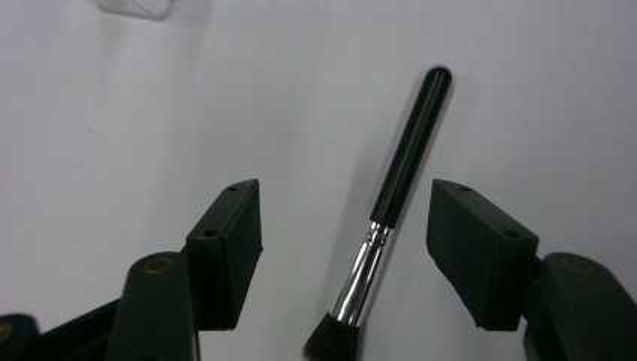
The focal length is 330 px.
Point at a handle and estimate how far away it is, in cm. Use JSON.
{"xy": [412, 146], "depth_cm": 14.4}
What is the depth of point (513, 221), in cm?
7.4
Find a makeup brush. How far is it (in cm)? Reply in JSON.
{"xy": [332, 342], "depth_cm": 14.9}
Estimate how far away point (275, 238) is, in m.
0.17
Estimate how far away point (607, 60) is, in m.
0.13
